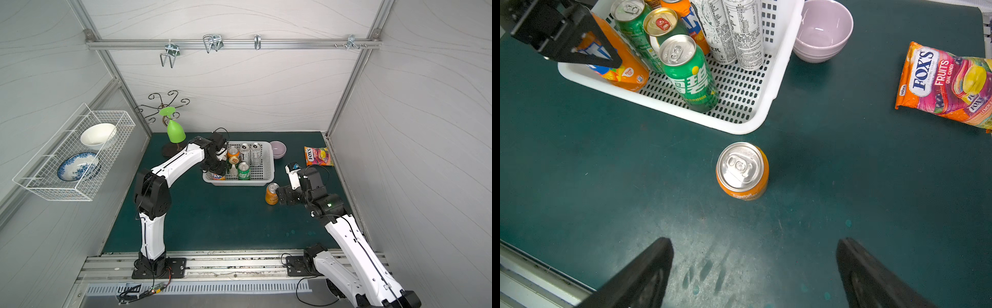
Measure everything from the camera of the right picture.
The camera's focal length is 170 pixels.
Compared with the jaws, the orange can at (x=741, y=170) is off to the left.
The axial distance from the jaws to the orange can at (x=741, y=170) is 4.2 inches.
